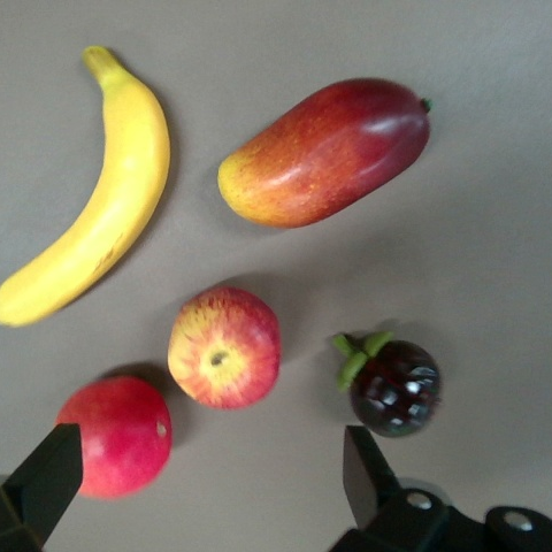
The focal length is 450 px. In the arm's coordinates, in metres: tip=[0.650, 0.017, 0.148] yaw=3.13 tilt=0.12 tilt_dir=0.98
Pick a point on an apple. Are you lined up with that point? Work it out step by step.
Apple: pixel (225, 336)
Going straight down, the gripper lands at: (233, 358)
Error right in the image ≈ -0.004 m
Error up in the image ≈ 0.013 m
Image right, in the arm's axes = (cos(yaw), sin(yaw)) = (cos(3.13), sin(3.13)) = (-1.000, 0.012)
Image up, in the arm's axes = (-sin(yaw), cos(yaw)) = (-0.012, -1.000)
Move = error right * image right + error up * image up = -0.004 * (-1.000, 0.012) + 0.013 * (-0.012, -1.000) = (0.004, -0.013) m
Target = tip + move = (0.650, 0.017) + (0.004, -0.013) = (0.654, 0.004) m
Length of the move = sqrt(0.004^2 + (-0.013)^2) = 0.014 m
Lined up (within 0.02 m)? 0.014 < 0.02, so yes
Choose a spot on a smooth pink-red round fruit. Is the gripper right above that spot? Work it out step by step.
Smooth pink-red round fruit: pixel (120, 413)
Going straight down, the gripper lands at: (233, 358)
Error right in the image ≈ -0.073 m
Error up in the image ≈ -0.040 m
Image right, in the arm's axes = (cos(yaw), sin(yaw)) = (cos(3.13), sin(3.13)) = (-1.000, 0.012)
Image up, in the arm's axes = (-sin(yaw), cos(yaw)) = (-0.012, -1.000)
Move = error right * image right + error up * image up = -0.073 * (-1.000, 0.012) + (-0.040) * (-0.012, -1.000) = (0.073, 0.039) m
Target = tip + move = (0.650, 0.017) + (0.073, 0.039) = (0.723, 0.056) m
Length of the move = sqrt(0.073^2 + 0.039^2) = 0.083 m
Lined up (within 0.02 m)? 0.083 >= 0.02, so no
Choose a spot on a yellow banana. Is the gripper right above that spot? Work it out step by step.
Yellow banana: pixel (117, 212)
Going straight down, the gripper lands at: (233, 358)
Error right in the image ≈ -0.069 m
Error up in the image ≈ 0.083 m
Image right, in the arm's axes = (cos(yaw), sin(yaw)) = (cos(3.13), sin(3.13)) = (-1.000, 0.012)
Image up, in the arm's axes = (-sin(yaw), cos(yaw)) = (-0.012, -1.000)
Move = error right * image right + error up * image up = -0.069 * (-1.000, 0.012) + 0.083 * (-0.012, -1.000) = (0.068, -0.084) m
Target = tip + move = (0.650, 0.017) + (0.068, -0.084) = (0.718, -0.067) m
Length of the move = sqrt(0.068^2 + (-0.084)^2) = 0.108 m
Lined up (within 0.02 m)? 0.108 >= 0.02, so no
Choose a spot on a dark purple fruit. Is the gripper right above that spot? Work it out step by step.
Dark purple fruit: pixel (393, 378)
Going straight down, the gripper lands at: (233, 358)
Error right in the image ≈ 0.095 m
Error up in the image ≈ -0.019 m
Image right, in the arm's axes = (cos(yaw), sin(yaw)) = (cos(3.13), sin(3.13)) = (-1.000, 0.012)
Image up, in the arm's axes = (-sin(yaw), cos(yaw)) = (-0.012, -1.000)
Move = error right * image right + error up * image up = 0.095 * (-1.000, 0.012) + (-0.019) * (-0.012, -1.000) = (-0.095, 0.020) m
Target = tip + move = (0.650, 0.017) + (-0.095, 0.020) = (0.555, 0.037) m
Length of the move = sqrt((-0.095)^2 + 0.020^2) = 0.097 m
Lined up (within 0.02 m)? 0.097 >= 0.02, so no
